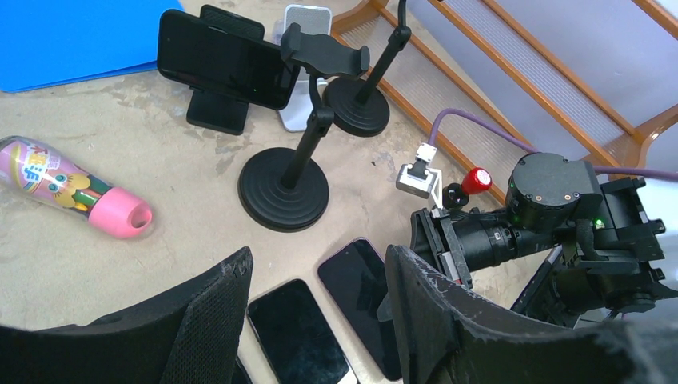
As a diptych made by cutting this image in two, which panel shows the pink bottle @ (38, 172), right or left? left
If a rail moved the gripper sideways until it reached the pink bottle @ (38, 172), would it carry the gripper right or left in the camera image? left
